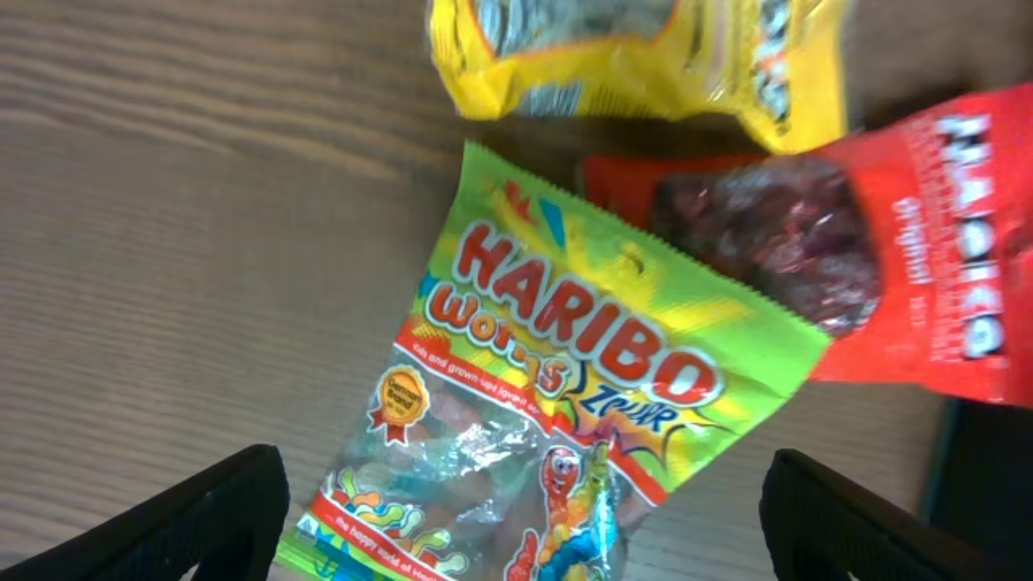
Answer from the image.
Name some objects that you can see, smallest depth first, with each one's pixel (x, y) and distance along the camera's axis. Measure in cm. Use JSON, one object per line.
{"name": "yellow candy packet", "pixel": [775, 66], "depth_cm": 18.2}
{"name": "red candy packet", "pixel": [943, 194], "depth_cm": 18.5}

